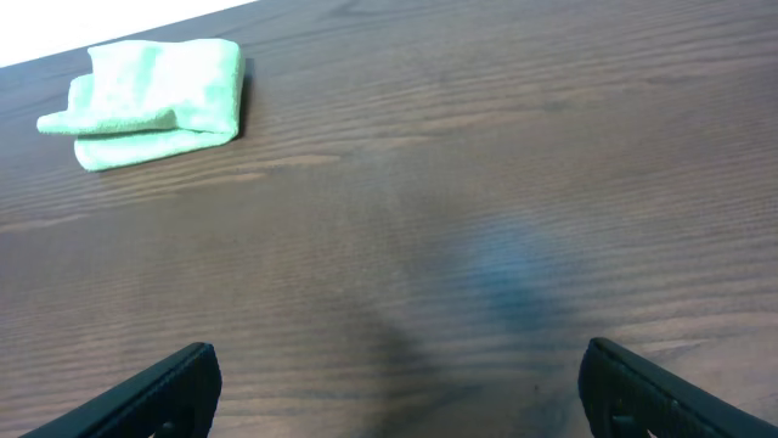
Work out how long the cloth is. Give it in meters. No need to be exact. -> approximately 0.18 m
Range to the cloth? Give it in meters. No need to be exact. -> approximately 0.34 m
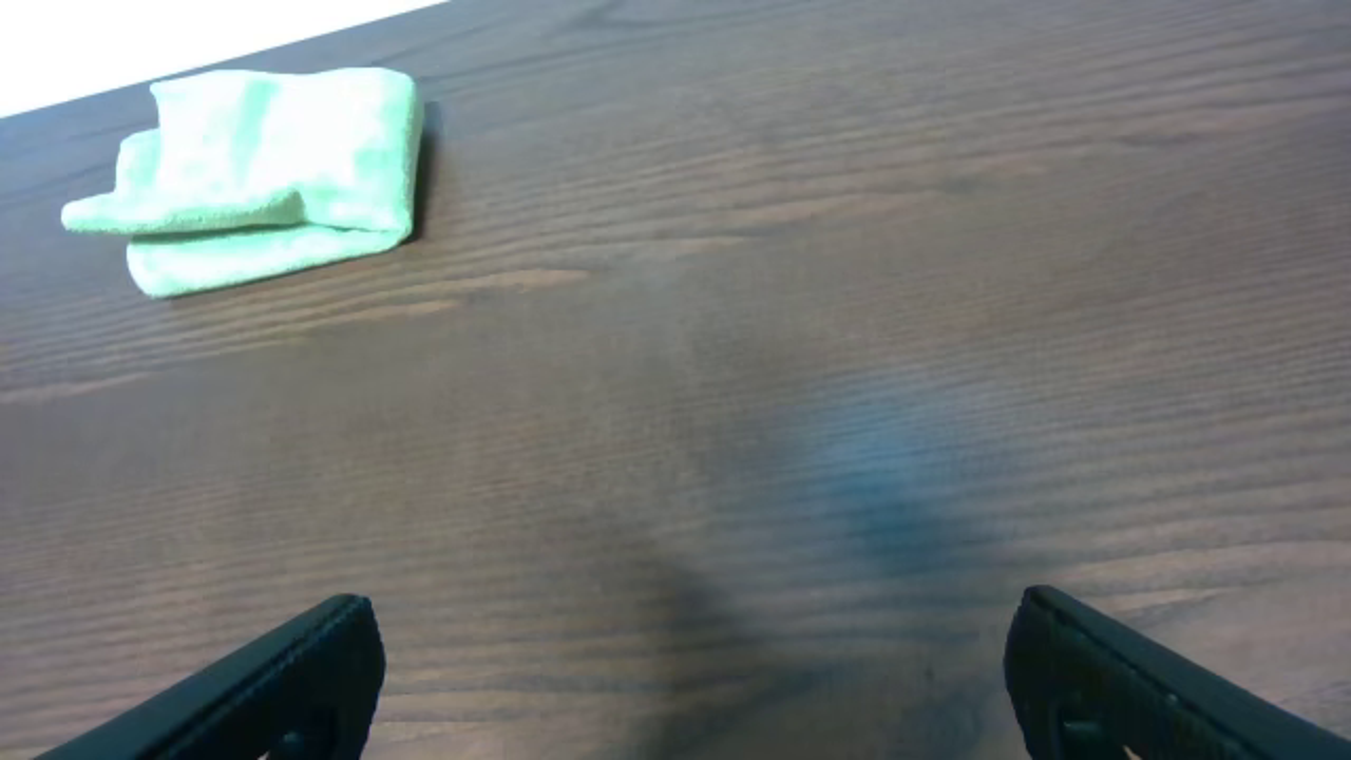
Range to the cloth? Give it in meters. No need to be exact. -> approximately 0.34 m
